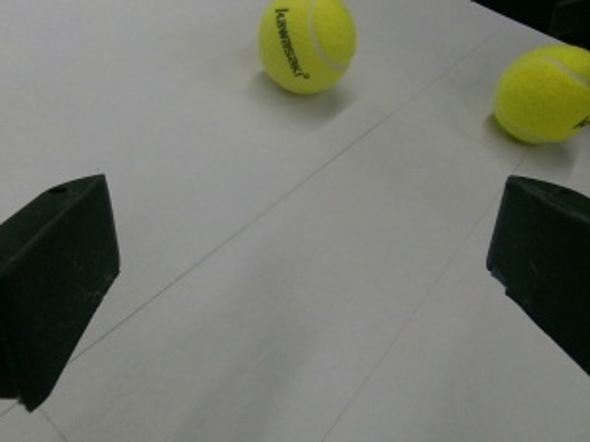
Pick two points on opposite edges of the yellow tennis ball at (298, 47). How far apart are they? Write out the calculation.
Actual span ≈ 6.1 cm
Opposite edges: (260, 47), (354, 47)
Span in pixels = 354 − 260 = 94 px
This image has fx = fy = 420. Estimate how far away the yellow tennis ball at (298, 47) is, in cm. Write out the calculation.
Distance from the camera = focal length × actual span ÷ span in pixels = 420 × 6.1 ÷ 94 = 27.3 cm
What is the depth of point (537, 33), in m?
0.448
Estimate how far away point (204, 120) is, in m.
0.261
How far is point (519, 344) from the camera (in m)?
0.201
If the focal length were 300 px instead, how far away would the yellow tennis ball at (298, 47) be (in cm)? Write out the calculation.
Distance from the camera = focal length × actual span ÷ span in pixels = 300 × 6.1 ÷ 94 = 19.5 cm
